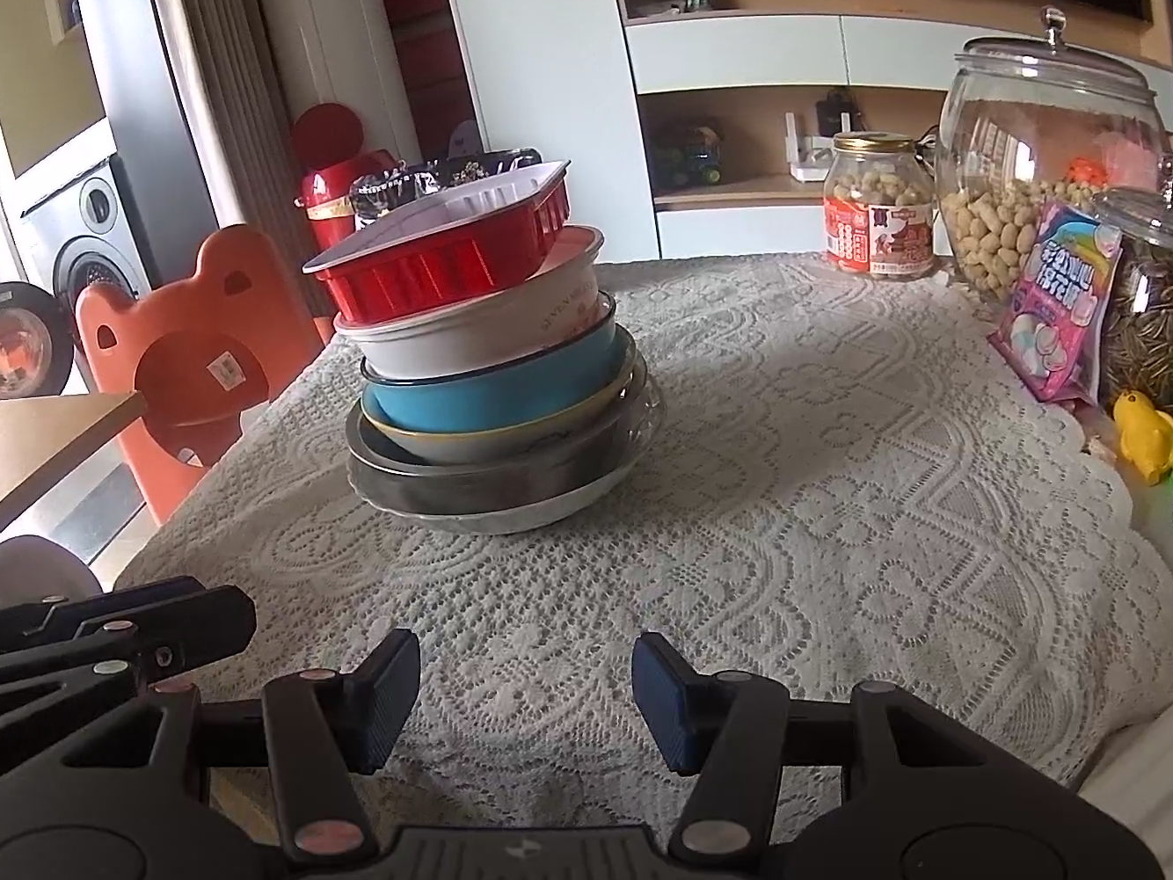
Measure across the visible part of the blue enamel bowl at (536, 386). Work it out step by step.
Real size ~ 12.5 cm
Edge pixels: (380, 411), (615, 343)
Apparent size = sqrt((615 - 380)**2 + (411 - 343)**2) = 245 px
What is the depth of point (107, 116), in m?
1.407
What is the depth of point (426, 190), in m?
0.629
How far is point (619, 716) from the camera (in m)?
0.249
